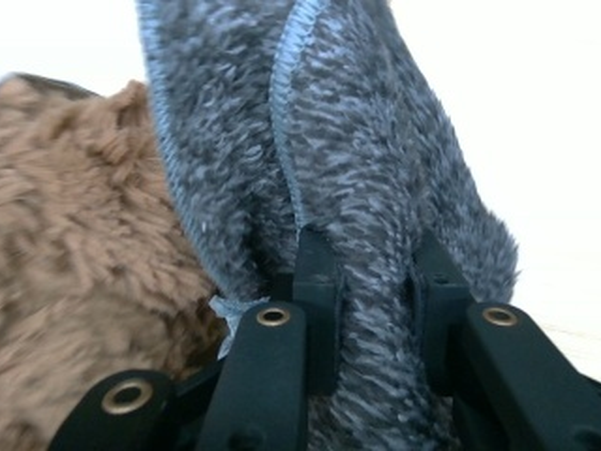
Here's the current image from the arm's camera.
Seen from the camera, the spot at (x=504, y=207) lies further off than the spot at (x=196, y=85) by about 12.0 centimeters.
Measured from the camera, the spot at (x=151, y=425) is 5.3 centimeters away.
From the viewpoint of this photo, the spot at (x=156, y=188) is 16.6 centimeters away.
